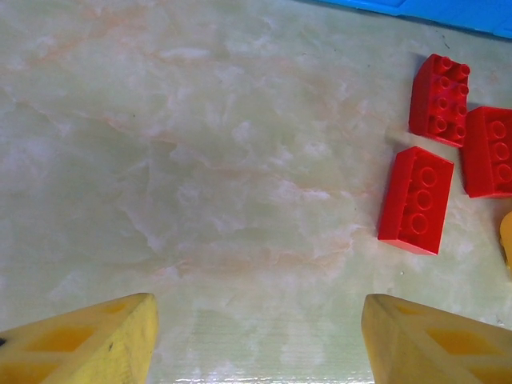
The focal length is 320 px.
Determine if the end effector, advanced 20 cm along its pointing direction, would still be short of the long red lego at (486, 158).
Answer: no
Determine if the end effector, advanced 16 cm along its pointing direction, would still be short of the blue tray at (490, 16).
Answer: yes
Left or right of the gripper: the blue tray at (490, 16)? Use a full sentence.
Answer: Relative to the gripper, the blue tray at (490, 16) is on the right.
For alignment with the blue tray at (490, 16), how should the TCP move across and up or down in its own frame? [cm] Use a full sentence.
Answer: Aligning the claw with the blue tray at (490, 16) in gripper coordinates takes 16.5 cm to the right and 7.3 cm up.
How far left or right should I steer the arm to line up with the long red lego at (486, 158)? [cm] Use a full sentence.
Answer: In the left-right direction, the long red lego at (486, 158) is displaced from the claw by 15.5 cm to the right.
